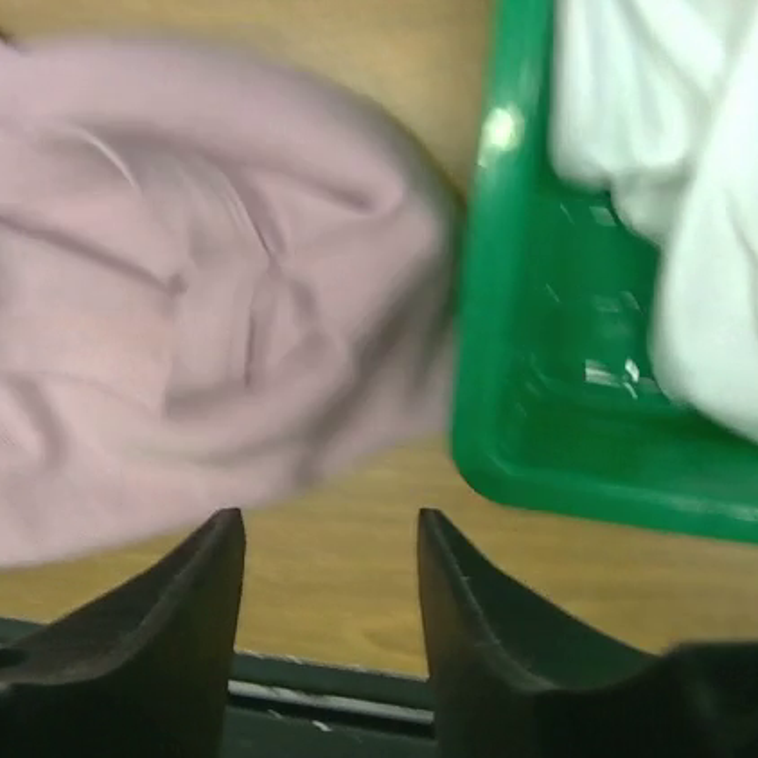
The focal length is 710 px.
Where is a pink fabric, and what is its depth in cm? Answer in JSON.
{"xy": [114, 288], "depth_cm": 22.5}
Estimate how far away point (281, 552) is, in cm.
27.5
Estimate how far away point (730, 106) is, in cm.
15.9
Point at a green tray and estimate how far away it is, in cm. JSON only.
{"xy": [564, 426], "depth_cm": 20.1}
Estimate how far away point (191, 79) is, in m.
0.211
